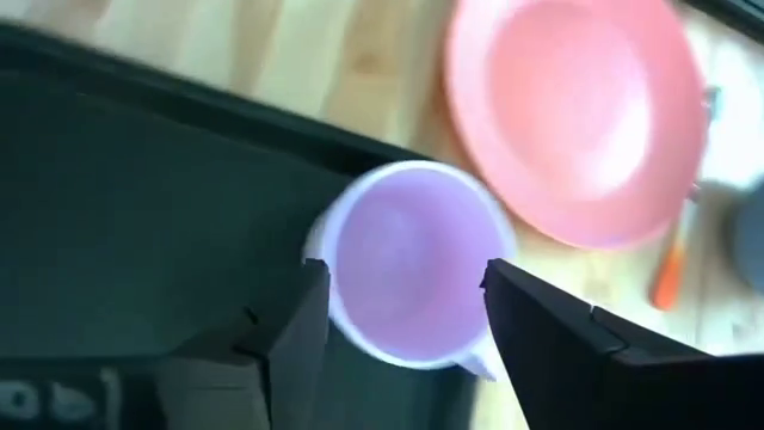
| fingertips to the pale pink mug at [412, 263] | 12.7 centimetres |
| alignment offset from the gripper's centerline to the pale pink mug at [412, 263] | 0.8 centimetres to the right, 5.5 centimetres down |
